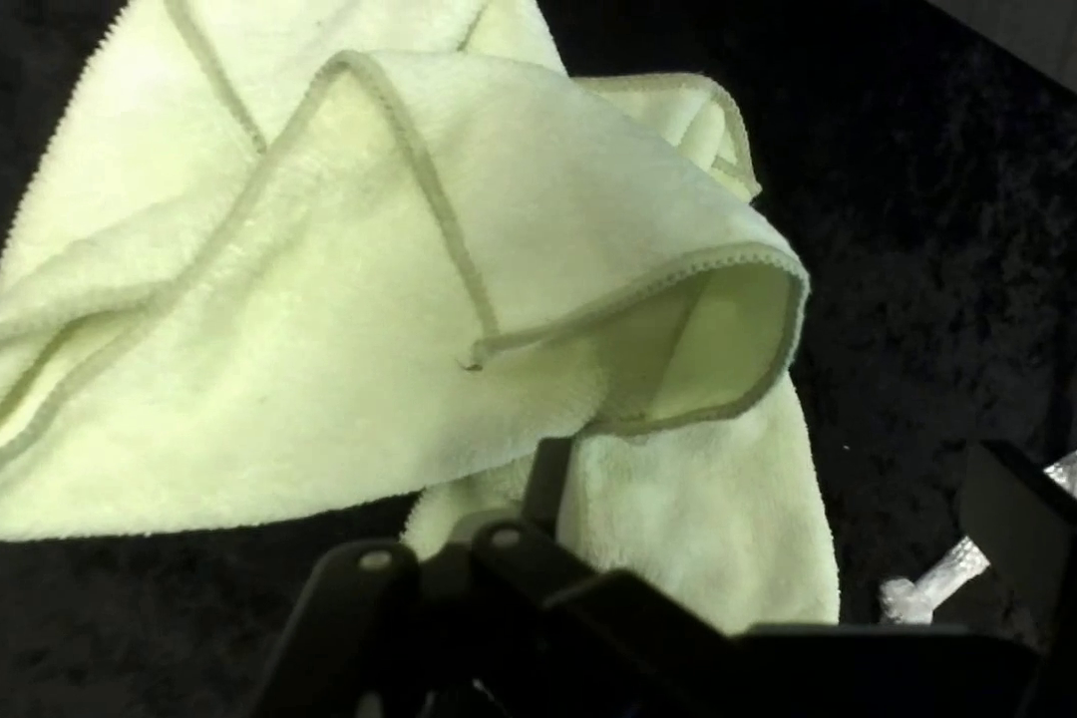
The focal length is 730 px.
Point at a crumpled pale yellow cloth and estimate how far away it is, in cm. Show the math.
Position in the image: (322, 399)
Endpoints: (8, 237), (800, 338)
Apparent size = √((800 - 8)² + (338 - 237)²) = 798 px
Actual size ≈ 20.1 cm
Depth = focal length · actual size / apparent size = 730 · 20.1 / 798 = 18.4 cm
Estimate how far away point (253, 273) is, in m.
0.188
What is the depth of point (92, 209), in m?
0.189
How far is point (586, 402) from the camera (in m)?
0.206
